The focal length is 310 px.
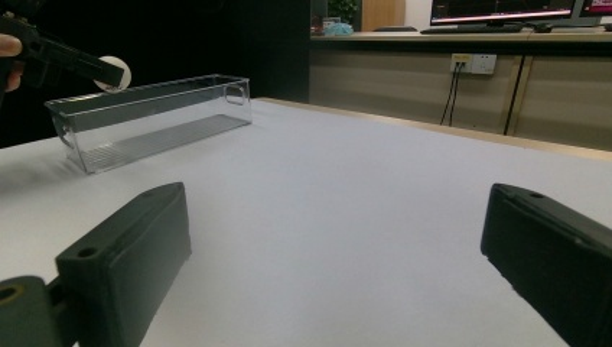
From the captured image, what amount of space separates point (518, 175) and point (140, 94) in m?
0.50

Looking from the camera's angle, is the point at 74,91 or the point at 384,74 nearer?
the point at 74,91

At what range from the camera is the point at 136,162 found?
396mm

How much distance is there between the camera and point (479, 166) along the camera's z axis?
0.34 meters

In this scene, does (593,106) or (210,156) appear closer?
(210,156)

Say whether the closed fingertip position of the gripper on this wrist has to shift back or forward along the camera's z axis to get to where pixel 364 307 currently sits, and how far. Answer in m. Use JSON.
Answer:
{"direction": "forward", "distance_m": 0.072}

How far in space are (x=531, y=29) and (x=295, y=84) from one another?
1041mm

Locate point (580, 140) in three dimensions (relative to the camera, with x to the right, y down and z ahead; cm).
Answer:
(107.9, -12.6, 122.0)

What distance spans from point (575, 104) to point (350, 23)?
143.8 cm

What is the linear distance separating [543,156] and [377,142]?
18.8 cm

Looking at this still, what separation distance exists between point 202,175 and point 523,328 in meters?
0.31

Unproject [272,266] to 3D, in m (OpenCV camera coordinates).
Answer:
(-0.023, 0.065, 0.218)

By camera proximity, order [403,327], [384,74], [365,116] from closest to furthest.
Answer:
[403,327] → [365,116] → [384,74]

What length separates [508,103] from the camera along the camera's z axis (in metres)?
1.33

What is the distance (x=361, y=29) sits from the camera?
2.14 m

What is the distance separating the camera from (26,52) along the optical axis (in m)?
0.30

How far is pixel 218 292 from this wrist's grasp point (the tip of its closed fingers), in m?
0.13

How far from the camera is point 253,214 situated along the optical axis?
0.915 ft

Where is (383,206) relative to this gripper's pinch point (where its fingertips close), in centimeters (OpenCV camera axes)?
(6.1, 2.3, 17.0)

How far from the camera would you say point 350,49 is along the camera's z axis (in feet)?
5.68

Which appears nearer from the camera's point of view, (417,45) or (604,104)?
(604,104)

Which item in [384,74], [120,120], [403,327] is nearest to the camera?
[403,327]

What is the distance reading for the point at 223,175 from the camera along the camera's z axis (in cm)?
35.2

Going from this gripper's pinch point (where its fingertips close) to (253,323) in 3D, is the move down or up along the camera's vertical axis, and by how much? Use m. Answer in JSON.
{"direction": "down", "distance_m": 0.079}

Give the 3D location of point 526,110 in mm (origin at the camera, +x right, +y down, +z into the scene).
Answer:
(925, -262, 1305)

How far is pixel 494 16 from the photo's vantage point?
156.3 centimetres

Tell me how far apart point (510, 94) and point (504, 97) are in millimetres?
23
